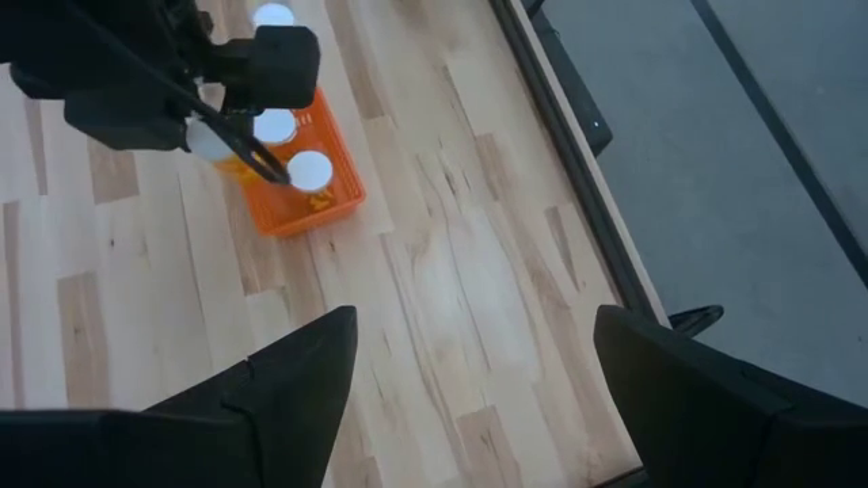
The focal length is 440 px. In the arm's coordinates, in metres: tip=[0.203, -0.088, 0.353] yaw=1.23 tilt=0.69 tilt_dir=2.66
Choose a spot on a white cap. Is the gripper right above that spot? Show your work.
White cap: at (308, 168)
Spot straight below the gripper: (403, 377)
Offset right in the image ≈ -0.105 m
Offset up in the image ≈ 0.197 m
Image right, in the arm's axes = (cos(yaw), sin(yaw)) = (cos(1.23), sin(1.23)) = (0.334, 0.942)
Image up, in the arm's axes = (-sin(yaw), cos(yaw)) = (-0.942, 0.334)
Move = offset right × image right + offset up × image up = -0.105 × (0.334, 0.942) + 0.197 × (-0.942, 0.334) = (-0.221, -0.033) m
Target = tip + move = (0.203, -0.088) + (-0.221, -0.033) = (-0.018, -0.121) m
Length of the move = √((-0.221)² + (-0.033)²) = 0.223 m
Lined up (within 0.02 m)? 0.223 ≥ 0.02, so no
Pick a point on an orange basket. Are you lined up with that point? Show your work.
Orange basket: at (327, 205)
Spot straight below the gripper: (403, 377)
Offset right in the image ≈ -0.090 m
Offset up in the image ≈ 0.179 m
Image right, in the arm's axes = (cos(yaw), sin(yaw)) = (cos(1.23), sin(1.23)) = (0.334, 0.942)
Image up, in the arm's axes = (-sin(yaw), cos(yaw)) = (-0.942, 0.334)
Move = offset right × image right + offset up × image up = -0.090 × (0.334, 0.942) + 0.179 × (-0.942, 0.334) = (-0.199, -0.025) m
Target = tip + move = (0.203, -0.088) + (-0.199, -0.025) = (0.004, -0.113) m
Length of the move = √((-0.199)² + (-0.025)²) = 0.201 m
Lined up (within 0.02 m)? 0.201 ≥ 0.02, so no
